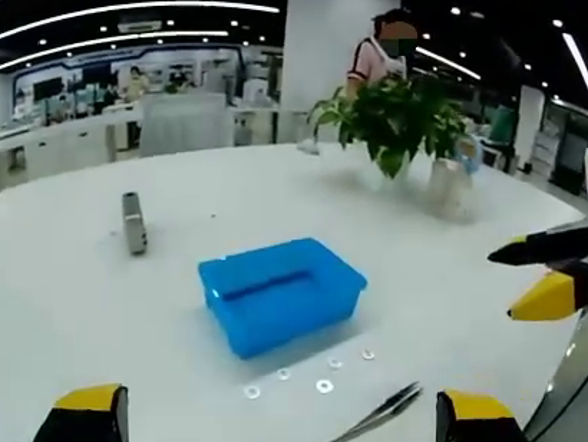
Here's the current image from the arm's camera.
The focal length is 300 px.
If you measured from the camera, would the tweezers at (x=372, y=418) or the surface at (x=327, y=244) be closer?

tweezers at (x=372, y=418)

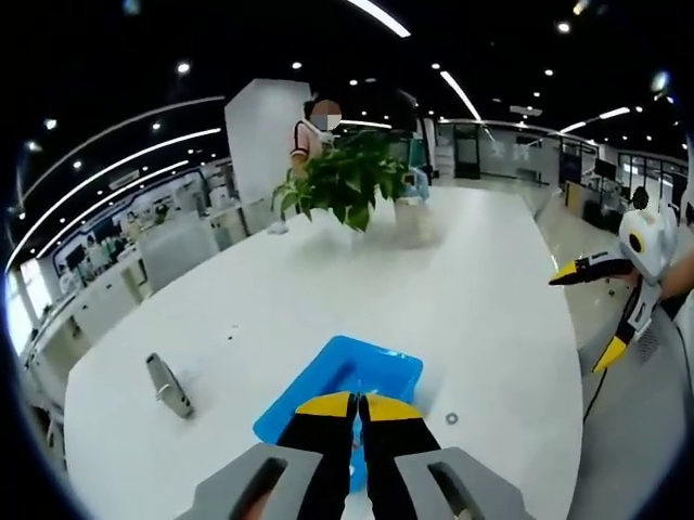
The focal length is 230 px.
If you measured from the camera, would the person at (x=308, y=134) or the surface at (x=382, y=333) be closer?

surface at (x=382, y=333)

